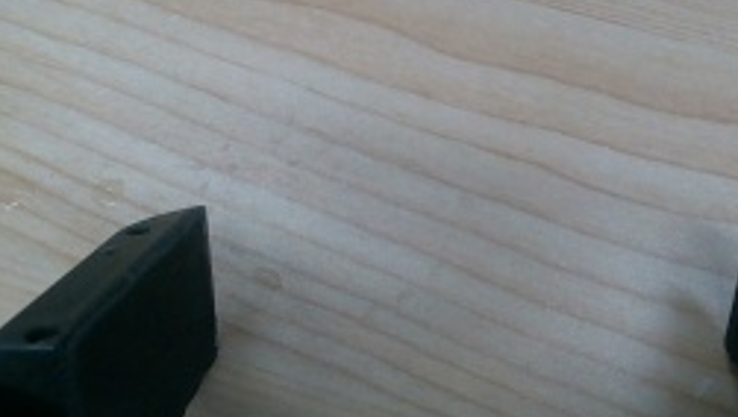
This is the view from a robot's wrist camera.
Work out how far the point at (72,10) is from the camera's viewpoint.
Roughly 14.2 centimetres
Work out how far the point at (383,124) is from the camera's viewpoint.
Roughly 12.3 centimetres
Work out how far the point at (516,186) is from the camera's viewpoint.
Roughly 11.5 centimetres
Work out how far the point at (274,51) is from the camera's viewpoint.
Roughly 13.3 centimetres
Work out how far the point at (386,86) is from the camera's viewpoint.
Roughly 12.7 centimetres
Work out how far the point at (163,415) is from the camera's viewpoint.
Roughly 7.7 centimetres
